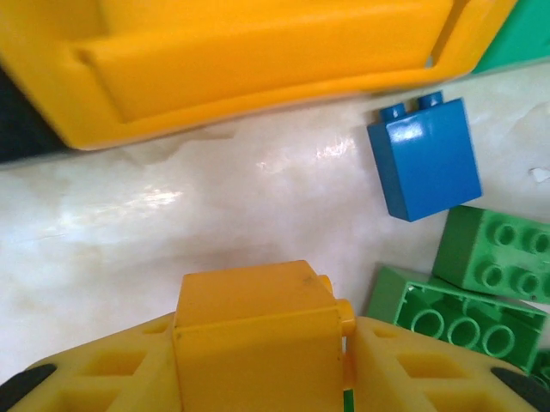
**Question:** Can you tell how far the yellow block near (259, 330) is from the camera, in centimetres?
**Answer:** I'd estimate 7.9 centimetres.

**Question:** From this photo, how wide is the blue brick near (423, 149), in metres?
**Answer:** Probably around 0.034 metres.

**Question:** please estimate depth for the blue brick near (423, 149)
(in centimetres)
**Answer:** It's about 12.2 centimetres away.

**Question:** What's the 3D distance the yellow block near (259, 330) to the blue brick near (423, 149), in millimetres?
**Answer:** Best guess: 88 millimetres.

